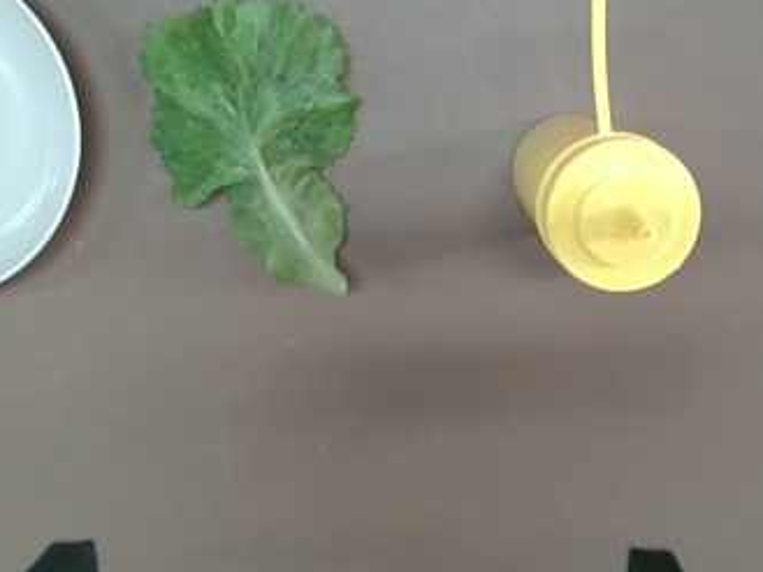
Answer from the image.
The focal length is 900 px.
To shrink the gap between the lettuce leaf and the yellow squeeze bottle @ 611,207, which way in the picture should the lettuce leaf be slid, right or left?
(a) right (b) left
a
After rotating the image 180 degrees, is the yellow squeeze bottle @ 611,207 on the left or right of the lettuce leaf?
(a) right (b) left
b
